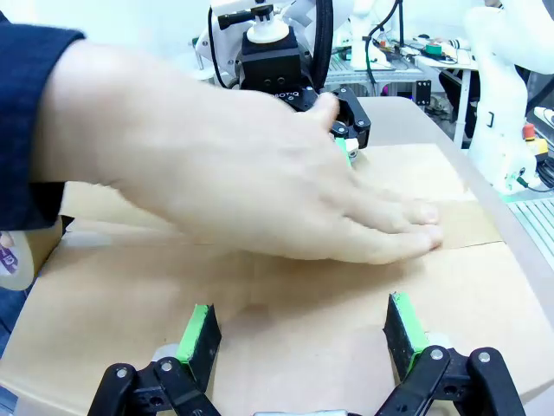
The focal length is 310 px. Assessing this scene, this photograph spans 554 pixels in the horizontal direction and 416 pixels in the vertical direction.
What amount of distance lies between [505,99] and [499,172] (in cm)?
16.4

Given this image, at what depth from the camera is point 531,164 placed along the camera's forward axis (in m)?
0.568

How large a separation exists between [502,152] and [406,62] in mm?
1330

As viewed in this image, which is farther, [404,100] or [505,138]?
[404,100]

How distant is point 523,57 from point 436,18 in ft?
9.540

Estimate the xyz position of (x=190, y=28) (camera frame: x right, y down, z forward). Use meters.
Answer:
(-0.803, -1.717, 2.503)

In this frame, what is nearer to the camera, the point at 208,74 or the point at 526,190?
the point at 526,190

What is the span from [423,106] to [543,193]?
117.0 cm

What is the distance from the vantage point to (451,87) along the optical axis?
1779mm

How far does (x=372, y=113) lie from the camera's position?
617 millimetres

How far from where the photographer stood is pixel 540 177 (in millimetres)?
601

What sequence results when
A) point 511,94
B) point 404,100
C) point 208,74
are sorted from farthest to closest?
point 208,74, point 404,100, point 511,94

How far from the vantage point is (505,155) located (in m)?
0.545

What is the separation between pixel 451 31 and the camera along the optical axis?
2.552 metres

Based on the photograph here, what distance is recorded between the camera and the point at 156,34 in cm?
239.6

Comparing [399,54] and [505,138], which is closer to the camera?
[505,138]

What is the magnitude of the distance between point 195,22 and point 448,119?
251.4 centimetres

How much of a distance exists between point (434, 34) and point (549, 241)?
302.1cm

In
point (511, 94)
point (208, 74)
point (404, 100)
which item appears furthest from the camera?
point (208, 74)

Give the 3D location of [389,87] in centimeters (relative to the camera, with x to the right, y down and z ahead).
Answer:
(75.0, -82.9, 188.7)

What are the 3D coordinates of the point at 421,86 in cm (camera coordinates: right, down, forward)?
(78.5, -68.5, 148.6)

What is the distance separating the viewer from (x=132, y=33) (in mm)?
2040

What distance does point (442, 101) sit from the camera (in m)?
2.843
